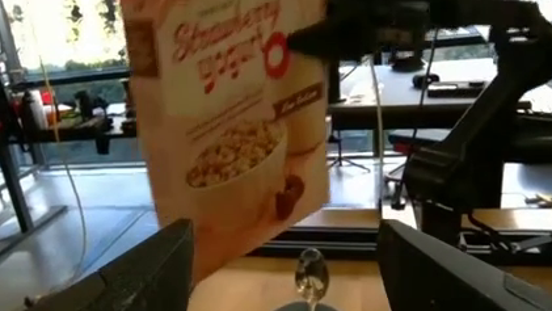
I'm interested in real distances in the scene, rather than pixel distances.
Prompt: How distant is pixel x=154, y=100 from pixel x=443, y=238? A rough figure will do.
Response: 501 mm

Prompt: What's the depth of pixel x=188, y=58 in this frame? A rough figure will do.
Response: 310 mm

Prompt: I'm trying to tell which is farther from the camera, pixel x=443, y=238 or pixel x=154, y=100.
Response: pixel x=443, y=238

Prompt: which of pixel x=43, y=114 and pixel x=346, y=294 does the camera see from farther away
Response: pixel x=43, y=114

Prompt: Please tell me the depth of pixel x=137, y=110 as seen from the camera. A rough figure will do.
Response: 293 mm

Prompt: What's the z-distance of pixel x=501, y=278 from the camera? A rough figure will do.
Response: 75 mm

